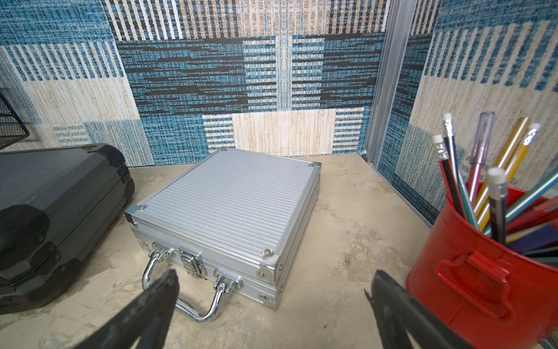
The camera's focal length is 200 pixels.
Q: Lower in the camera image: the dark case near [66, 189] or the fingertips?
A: the fingertips
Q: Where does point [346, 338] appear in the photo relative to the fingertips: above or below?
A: below
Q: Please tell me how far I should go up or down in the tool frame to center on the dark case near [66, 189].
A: down 3.5 cm
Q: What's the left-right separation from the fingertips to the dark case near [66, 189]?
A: left 25.5 cm
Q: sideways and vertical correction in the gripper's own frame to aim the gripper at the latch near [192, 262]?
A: left 9.6 cm, then down 9.6 cm
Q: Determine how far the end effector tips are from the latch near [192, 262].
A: 16.5 cm
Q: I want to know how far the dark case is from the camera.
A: 23.7 cm
